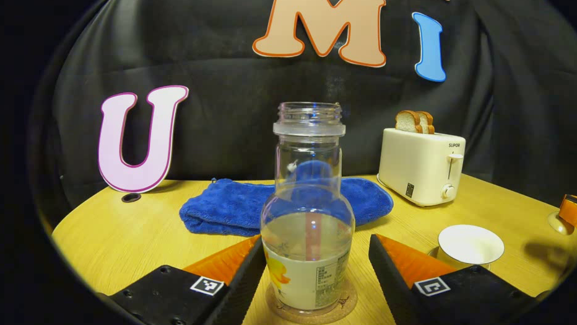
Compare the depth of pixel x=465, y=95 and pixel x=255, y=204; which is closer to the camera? Pixel x=255, y=204.
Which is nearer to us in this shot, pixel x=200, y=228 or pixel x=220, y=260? Pixel x=220, y=260.
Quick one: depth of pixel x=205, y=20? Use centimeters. 34.6cm.
